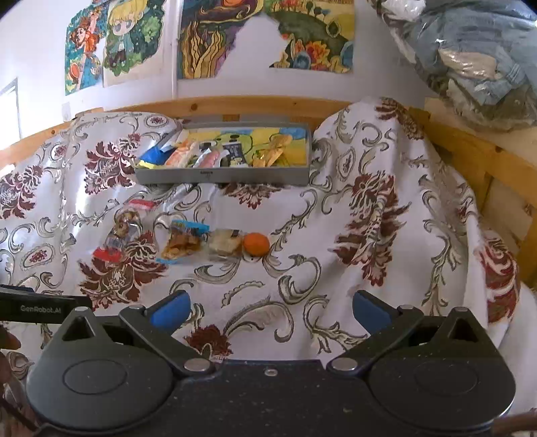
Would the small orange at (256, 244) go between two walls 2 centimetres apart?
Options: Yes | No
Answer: No
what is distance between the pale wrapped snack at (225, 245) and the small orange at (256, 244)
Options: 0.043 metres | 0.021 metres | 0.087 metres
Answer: 0.043 metres
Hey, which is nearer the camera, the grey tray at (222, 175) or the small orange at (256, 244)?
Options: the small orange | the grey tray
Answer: the small orange
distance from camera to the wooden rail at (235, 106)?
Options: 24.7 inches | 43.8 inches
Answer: 24.7 inches
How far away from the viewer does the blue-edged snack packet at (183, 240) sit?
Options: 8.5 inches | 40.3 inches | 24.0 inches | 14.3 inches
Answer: 14.3 inches
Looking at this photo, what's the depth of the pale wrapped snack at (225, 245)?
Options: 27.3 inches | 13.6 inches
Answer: 13.6 inches
